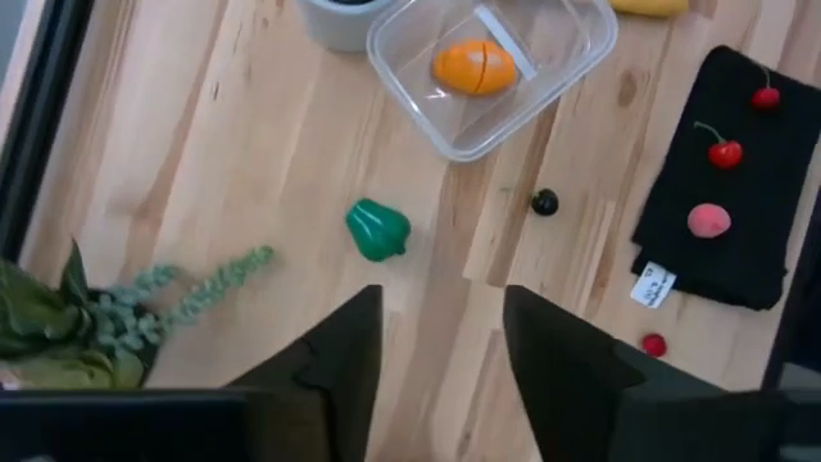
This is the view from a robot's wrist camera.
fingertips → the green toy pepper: 24 centimetres
